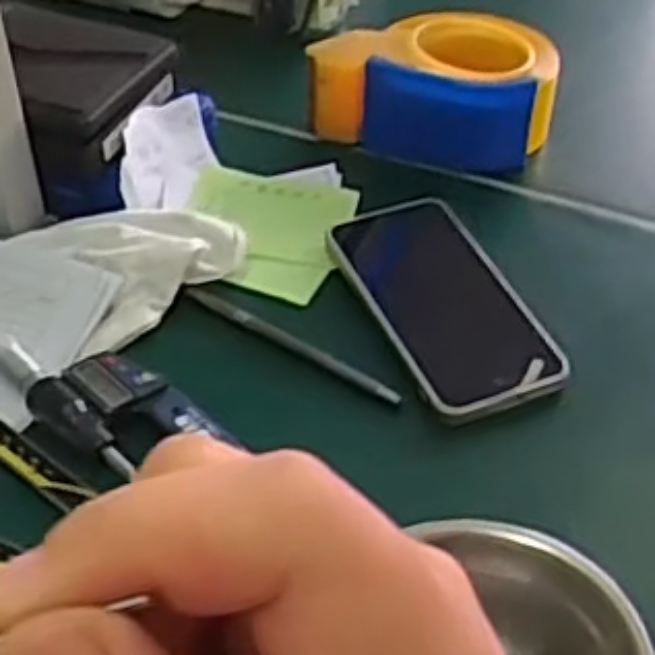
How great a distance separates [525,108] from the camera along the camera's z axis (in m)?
0.67

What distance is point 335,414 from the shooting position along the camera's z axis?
57.2 cm

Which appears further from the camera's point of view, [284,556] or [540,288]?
[540,288]

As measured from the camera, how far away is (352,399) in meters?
0.57

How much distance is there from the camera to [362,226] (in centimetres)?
63.2

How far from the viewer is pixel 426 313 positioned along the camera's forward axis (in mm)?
586

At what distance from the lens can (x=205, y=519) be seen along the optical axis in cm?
13.8

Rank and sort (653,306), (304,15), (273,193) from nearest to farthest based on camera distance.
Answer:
(653,306), (273,193), (304,15)

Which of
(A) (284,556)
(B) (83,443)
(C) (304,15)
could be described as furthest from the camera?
(C) (304,15)

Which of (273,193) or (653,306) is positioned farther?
(273,193)

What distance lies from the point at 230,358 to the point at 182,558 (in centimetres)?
45.8

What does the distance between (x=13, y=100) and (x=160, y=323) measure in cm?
13.5

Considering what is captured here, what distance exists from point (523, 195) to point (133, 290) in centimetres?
24.7

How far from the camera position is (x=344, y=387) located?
0.57 m

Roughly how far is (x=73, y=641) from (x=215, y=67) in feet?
2.43

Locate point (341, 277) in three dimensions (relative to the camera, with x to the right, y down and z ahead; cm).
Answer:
(0.8, -2.6, 62.4)

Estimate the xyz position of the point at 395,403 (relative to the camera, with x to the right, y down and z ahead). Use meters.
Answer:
(0.033, 0.037, 0.557)

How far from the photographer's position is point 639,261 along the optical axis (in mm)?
628

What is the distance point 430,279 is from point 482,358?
6.1cm

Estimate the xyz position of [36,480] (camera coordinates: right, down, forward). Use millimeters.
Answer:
(-133, 70, 531)

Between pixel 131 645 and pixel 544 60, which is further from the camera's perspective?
pixel 544 60

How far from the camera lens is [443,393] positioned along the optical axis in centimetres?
54.4

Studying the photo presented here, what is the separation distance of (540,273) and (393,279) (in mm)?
83
